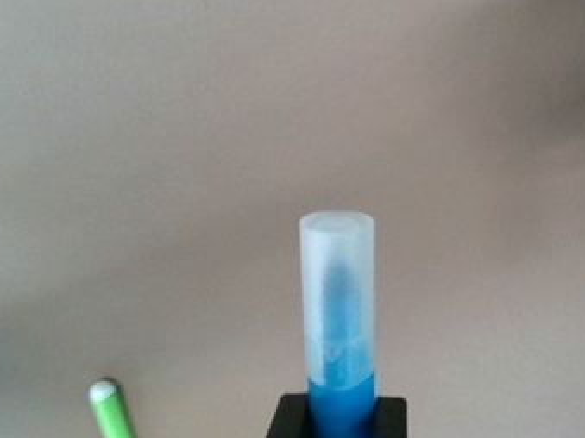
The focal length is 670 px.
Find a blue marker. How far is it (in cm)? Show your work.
Location: (339, 238)
Endpoints: (311, 408), (371, 408)
Size in pixels = 371 - 311 = 60 px
Real size: about 1.3 cm
Depth = focal length * real size / size in pixels = 670 * 1.3 / 60 = 14.5 cm
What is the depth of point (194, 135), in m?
0.328
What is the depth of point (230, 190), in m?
0.345
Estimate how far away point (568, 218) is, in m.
0.330
